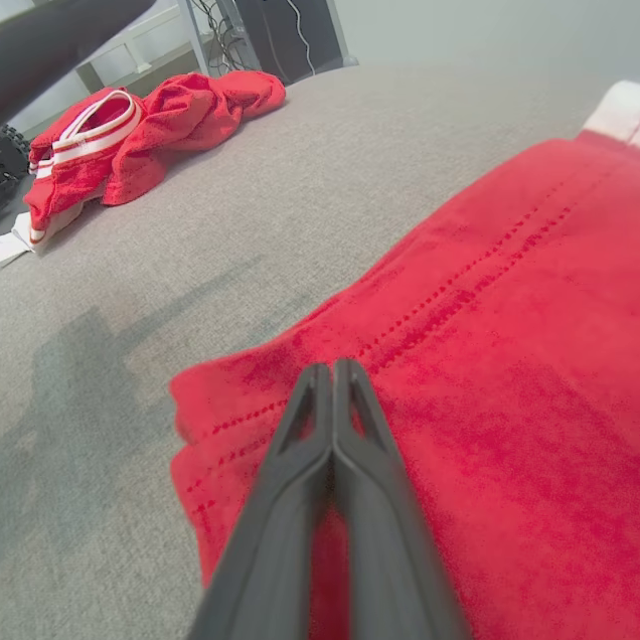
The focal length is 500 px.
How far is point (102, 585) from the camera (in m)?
0.155
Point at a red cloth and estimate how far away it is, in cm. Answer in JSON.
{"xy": [197, 106], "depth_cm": 37.8}
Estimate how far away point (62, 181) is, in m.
0.374
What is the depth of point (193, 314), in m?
0.232
